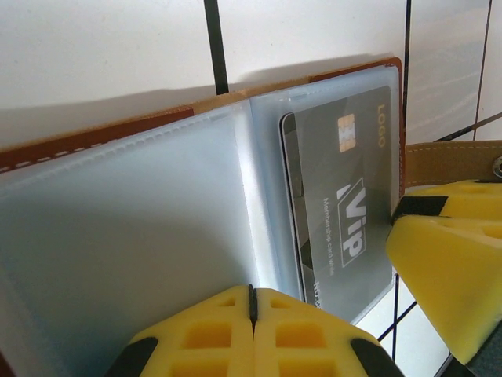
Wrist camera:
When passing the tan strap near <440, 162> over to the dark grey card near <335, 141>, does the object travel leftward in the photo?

yes

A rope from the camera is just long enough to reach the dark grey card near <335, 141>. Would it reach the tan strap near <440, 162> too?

no

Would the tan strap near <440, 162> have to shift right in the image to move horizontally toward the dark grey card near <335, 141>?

no

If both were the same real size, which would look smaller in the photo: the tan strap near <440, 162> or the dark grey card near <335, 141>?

the tan strap

